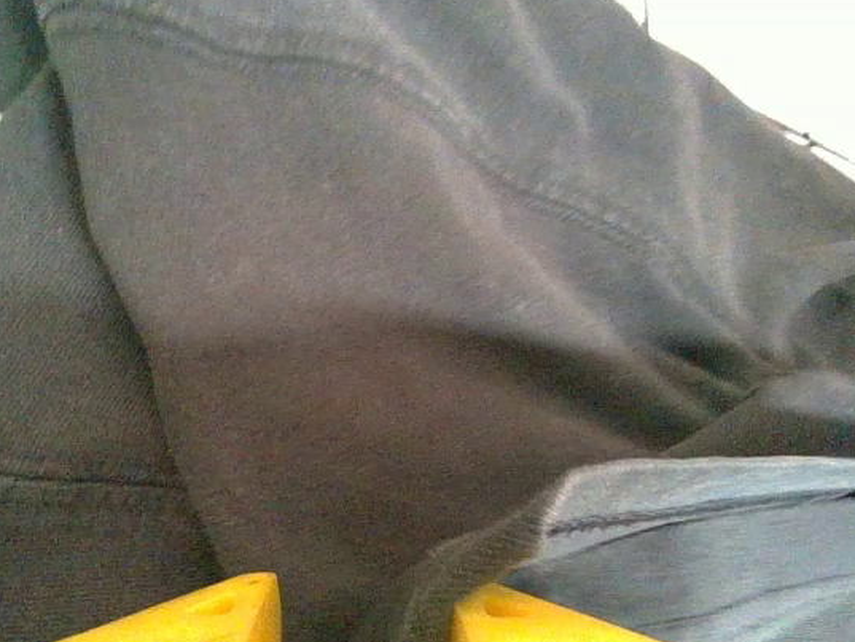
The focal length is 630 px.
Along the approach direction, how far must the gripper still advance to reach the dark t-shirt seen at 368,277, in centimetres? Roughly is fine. 6 cm
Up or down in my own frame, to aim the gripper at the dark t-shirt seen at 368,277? up
